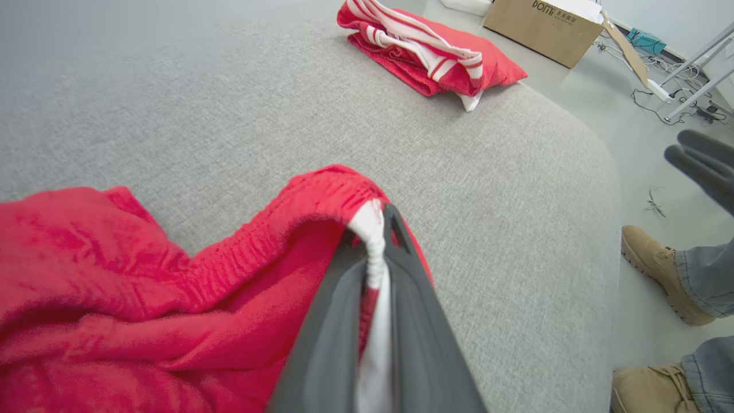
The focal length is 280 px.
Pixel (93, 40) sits 21.3 centimetres from the camera.
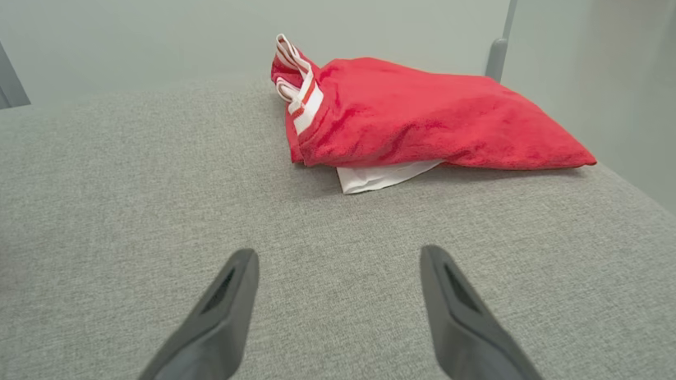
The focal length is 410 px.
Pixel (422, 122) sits 25.4 centimetres from the camera.
